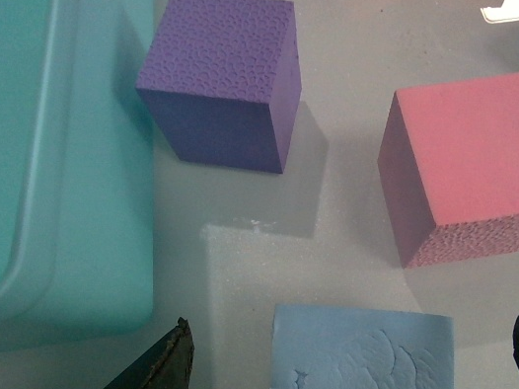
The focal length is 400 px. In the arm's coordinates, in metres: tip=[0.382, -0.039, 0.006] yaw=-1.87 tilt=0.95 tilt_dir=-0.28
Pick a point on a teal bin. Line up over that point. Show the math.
Teal bin: pixel (73, 150)
Where the gripper would land: (334, 337)
Error right in the image ≈ -0.086 m
Error up in the image ≈ 0.055 m
Image right, in the arm's axes = (cos(yaw), sin(yaw)) = (cos(-1.87), sin(-1.87)) = (-0.295, -0.956)
Image up, in the arm's axes = (-sin(yaw), cos(yaw)) = (0.956, -0.295)
Move = error right × image right + error up × image up = -0.086 × (-0.295, -0.956) + 0.055 × (0.956, -0.295) = (0.078, 0.066) m
Goal = tip + move = (0.382, -0.039) + (0.078, 0.066) = (0.460, 0.027) m
Length of the move = √(0.078² + 0.066²) = 0.102 m
Lined up before the move (within 0.02 m)? 0.102 ≥ 0.02, so no
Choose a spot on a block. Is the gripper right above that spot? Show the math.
Block: pixel (481, 175)
Where the gripper would land: (334, 337)
Error right in the image ≈ 0.057 m
Error up in the image ≈ 0.060 m
Image right, in the arm's axes = (cos(yaw), sin(yaw)) = (cos(-1.87), sin(-1.87)) = (-0.295, -0.956)
Image up, in the arm's axes = (-sin(yaw), cos(yaw)) = (0.956, -0.295)
Move = error right × image right + error up × image up = 0.057 × (-0.295, -0.956) + 0.060 × (0.956, -0.295) = (0.041, -0.072) m
Goal = tip + move = (0.382, -0.039) + (0.041, -0.072) = (0.423, -0.111) m
Length of the move = √(0.041² + (-0.072)²) = 0.083 m
Lined up (within 0.02 m)? 0.083 ≥ 0.02, so no
